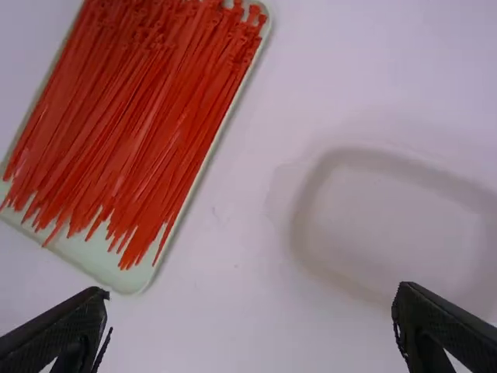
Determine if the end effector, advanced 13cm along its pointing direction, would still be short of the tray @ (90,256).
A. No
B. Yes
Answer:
B.
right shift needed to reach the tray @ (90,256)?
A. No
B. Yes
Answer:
A.
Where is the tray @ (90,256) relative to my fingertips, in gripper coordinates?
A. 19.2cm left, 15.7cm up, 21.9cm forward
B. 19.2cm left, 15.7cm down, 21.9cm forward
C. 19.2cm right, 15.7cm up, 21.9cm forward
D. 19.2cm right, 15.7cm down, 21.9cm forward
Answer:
B.
